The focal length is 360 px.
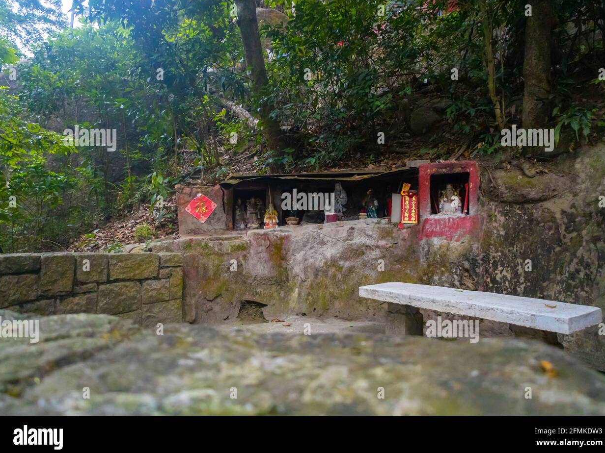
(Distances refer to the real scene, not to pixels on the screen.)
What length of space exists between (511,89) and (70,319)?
21.5 ft

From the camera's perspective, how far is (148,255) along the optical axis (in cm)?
431

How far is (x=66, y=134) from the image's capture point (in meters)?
8.14

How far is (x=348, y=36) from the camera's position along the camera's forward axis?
6.31 m

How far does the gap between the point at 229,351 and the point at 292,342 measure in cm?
19

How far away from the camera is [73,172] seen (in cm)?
966

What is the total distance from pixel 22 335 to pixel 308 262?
13.7 ft

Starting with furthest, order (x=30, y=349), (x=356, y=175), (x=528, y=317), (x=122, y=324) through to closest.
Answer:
(x=356, y=175) → (x=528, y=317) → (x=122, y=324) → (x=30, y=349)

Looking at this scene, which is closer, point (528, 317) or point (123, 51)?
point (528, 317)

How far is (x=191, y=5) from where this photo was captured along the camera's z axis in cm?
661

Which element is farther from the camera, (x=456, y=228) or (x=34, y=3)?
(x=34, y=3)

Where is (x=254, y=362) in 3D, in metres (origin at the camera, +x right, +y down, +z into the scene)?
(-0.12, 0.35, 0.94)

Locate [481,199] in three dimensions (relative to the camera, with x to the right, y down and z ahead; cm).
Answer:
(237, -36, 476)

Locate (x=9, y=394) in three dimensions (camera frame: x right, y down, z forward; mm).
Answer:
(-656, 376, 825)

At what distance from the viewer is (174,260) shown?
4.60 metres

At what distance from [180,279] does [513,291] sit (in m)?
4.16

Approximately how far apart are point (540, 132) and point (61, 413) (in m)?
5.76

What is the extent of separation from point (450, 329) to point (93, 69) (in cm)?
941

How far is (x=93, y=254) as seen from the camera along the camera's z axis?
12.5 feet

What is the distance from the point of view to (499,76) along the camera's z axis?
5546mm

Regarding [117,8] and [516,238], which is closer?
[516,238]

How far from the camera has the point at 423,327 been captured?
13.9 feet

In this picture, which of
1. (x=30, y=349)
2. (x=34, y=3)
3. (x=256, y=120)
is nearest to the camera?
(x=30, y=349)
